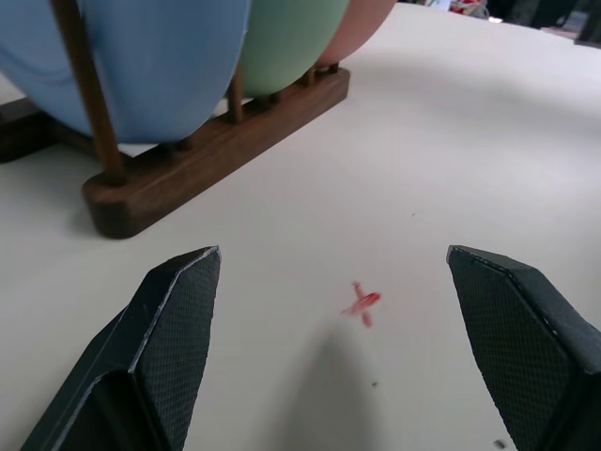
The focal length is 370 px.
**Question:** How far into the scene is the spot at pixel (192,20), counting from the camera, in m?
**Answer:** 0.120

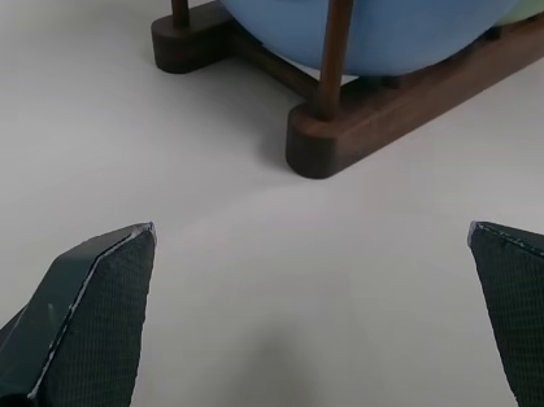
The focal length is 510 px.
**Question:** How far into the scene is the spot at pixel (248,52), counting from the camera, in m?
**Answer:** 0.239

